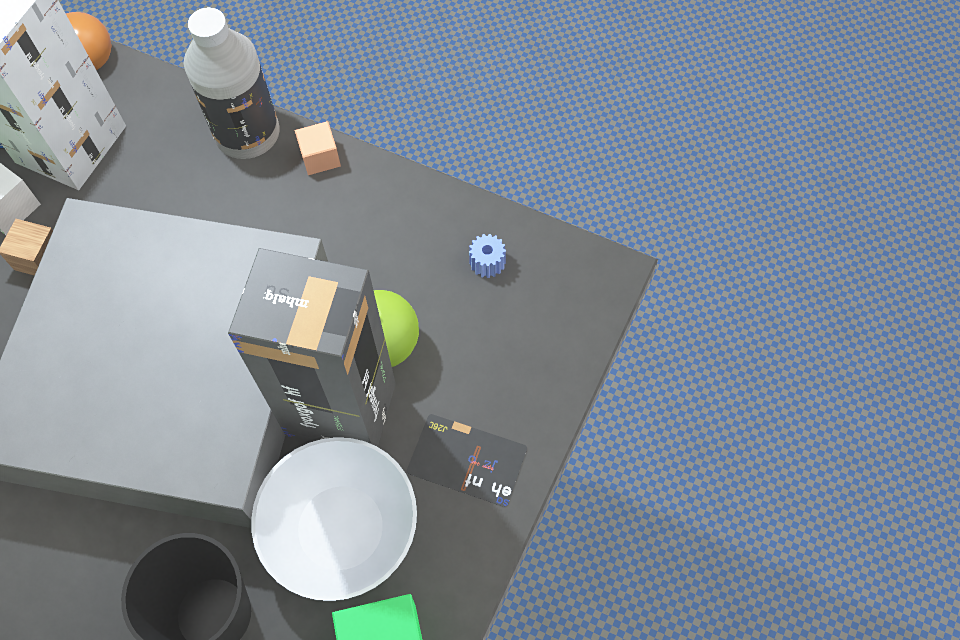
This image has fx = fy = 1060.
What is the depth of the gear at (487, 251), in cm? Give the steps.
True size: about 3.5 cm
Edges: (487, 236), (487, 277)
Size in the image = 277 - 236 = 41 px
Depth = focal length * true size / size in the image = 1060 * 3.5 / 41 = 90.5 cm
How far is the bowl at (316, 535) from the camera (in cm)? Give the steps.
True size: about 12.4 cm
Edges: (274, 578), (393, 459)
Size in the image = sqrt((393 - 274)^2 + (578 - 459)^2) = 168 px
Depth = focal length * true size / size in the image = 1060 * 12.4 / 168 = 78.2 cm
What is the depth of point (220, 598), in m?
0.808
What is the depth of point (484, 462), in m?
0.854
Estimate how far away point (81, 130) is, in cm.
93.7
